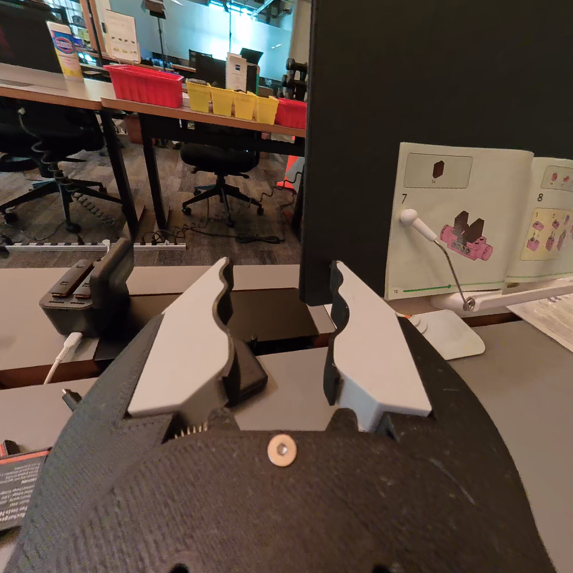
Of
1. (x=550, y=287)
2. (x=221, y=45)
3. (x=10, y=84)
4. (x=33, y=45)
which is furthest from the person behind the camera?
(x=221, y=45)

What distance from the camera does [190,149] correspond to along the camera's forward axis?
5.380ft

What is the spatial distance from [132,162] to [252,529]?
3363 mm

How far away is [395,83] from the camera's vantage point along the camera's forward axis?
13.6 centimetres

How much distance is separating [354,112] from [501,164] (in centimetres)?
12.2

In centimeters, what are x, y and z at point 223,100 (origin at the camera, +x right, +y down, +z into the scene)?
(-29.6, -87.9, 113.4)

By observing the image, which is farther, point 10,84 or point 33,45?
point 33,45

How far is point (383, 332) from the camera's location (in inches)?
3.34

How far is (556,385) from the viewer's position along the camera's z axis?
0.327 m

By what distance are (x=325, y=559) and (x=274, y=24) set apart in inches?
265.20

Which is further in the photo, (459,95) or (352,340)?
(459,95)

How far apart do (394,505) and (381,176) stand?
0.516 feet

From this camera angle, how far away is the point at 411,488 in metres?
0.045

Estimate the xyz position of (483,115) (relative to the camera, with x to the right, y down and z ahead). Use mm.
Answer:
(131, -113, 160)

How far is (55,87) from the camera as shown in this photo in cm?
107.3

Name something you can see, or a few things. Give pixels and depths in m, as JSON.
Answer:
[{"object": "black charger dock", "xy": [84, 310], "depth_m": 0.233}, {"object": "instruction booklet", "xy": [459, 217], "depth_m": 0.174}, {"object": "black panel", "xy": [434, 93], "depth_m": 0.145}]

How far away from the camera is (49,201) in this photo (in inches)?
68.70

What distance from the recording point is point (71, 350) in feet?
0.815
